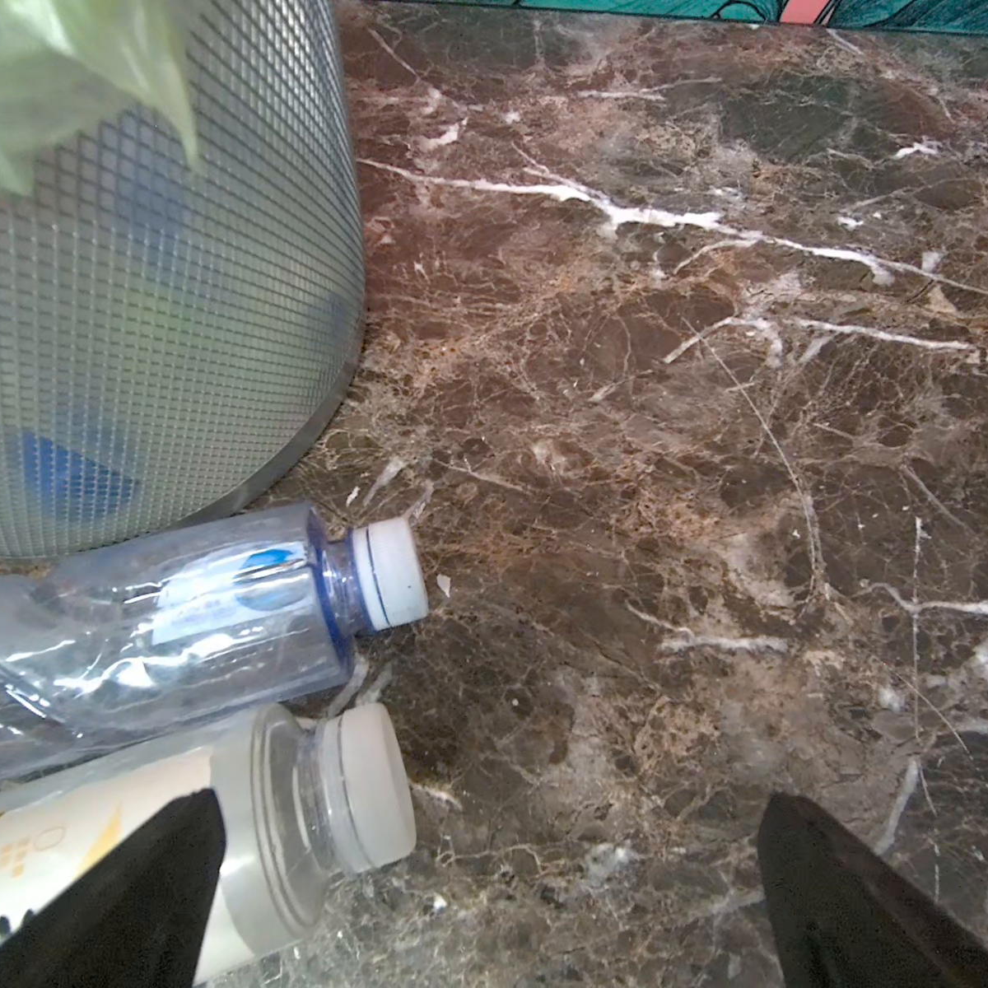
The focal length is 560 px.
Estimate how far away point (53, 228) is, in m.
0.103
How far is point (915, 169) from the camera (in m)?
0.296
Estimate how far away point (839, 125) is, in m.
0.304
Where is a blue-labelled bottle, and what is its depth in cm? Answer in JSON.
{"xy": [2, 677], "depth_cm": 14.5}
